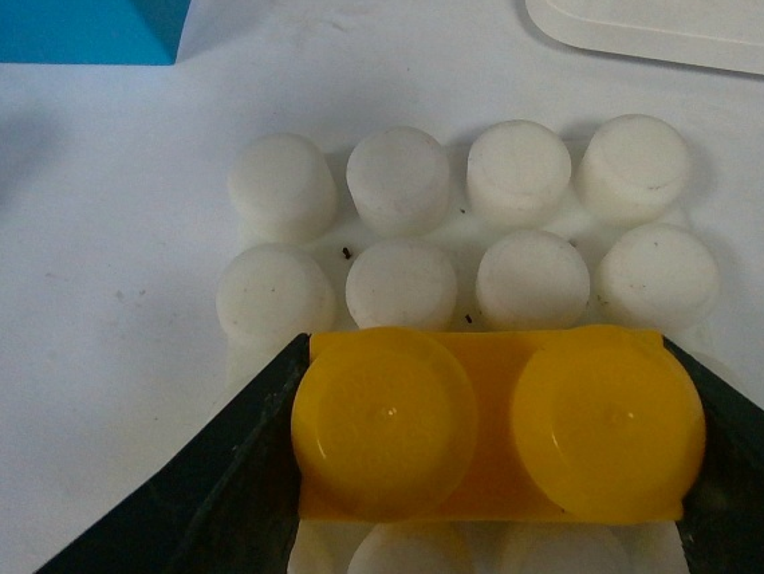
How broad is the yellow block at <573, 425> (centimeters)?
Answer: 2.9
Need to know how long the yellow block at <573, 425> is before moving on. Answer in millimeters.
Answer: 56
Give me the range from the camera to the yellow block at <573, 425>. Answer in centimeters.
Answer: 7.3
